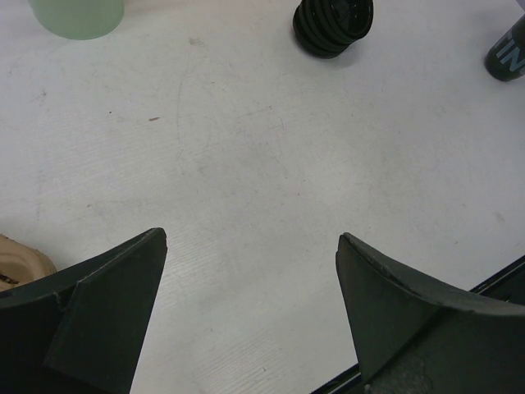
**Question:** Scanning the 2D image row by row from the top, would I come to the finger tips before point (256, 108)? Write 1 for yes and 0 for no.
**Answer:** 0

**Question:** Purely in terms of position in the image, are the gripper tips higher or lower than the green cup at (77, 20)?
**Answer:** lower

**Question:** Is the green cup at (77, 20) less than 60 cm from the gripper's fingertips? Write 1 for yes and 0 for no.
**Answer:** 1

